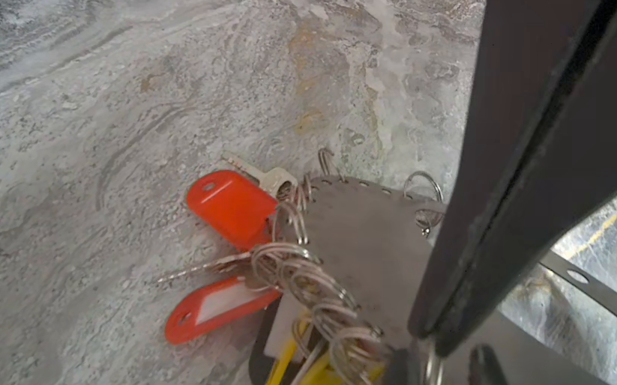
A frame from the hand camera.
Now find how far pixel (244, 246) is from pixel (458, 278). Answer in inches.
roughly 5.2 in

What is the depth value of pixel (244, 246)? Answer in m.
roughly 0.219 m

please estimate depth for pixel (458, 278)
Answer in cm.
roughly 9.8 cm

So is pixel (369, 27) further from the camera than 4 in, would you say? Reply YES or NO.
YES

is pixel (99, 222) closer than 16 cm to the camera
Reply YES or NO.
NO

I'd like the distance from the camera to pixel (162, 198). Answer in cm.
roughly 23.4 cm

